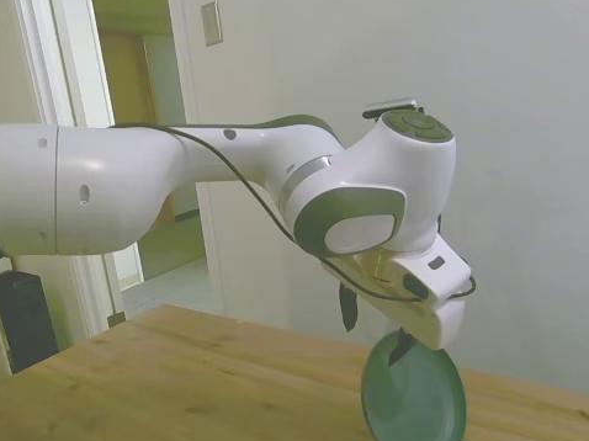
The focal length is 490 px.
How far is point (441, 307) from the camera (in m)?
0.523
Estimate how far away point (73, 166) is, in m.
0.362
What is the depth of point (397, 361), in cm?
64.5
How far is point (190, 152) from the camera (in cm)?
48.7
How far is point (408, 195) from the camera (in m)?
0.468
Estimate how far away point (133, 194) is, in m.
0.383
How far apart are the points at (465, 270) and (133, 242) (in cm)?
35.4
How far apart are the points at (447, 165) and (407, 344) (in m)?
0.250
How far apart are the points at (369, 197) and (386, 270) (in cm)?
12.2
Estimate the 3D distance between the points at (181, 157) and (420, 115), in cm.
23.6
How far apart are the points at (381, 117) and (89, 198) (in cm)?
28.5
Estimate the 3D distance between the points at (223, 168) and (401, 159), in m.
0.181
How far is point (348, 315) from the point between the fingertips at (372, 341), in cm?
5.1
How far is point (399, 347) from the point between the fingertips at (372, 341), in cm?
6.7
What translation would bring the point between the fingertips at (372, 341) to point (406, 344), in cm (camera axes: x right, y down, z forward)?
1.9, -1.2, -7.9
